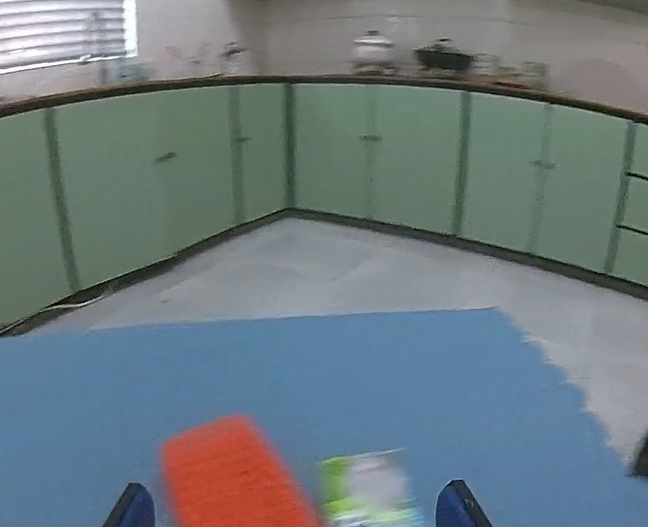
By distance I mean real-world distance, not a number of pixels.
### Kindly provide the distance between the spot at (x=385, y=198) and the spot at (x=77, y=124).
1436 millimetres.

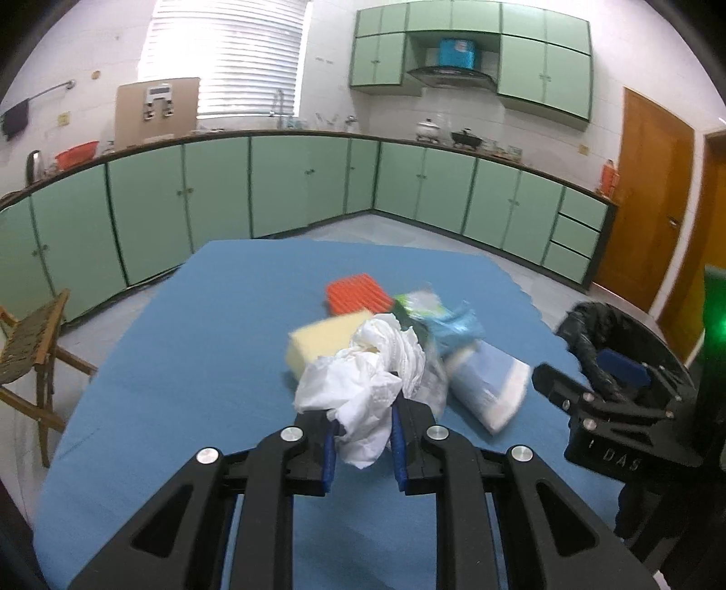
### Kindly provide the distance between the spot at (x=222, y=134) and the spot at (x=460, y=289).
1506 millimetres.

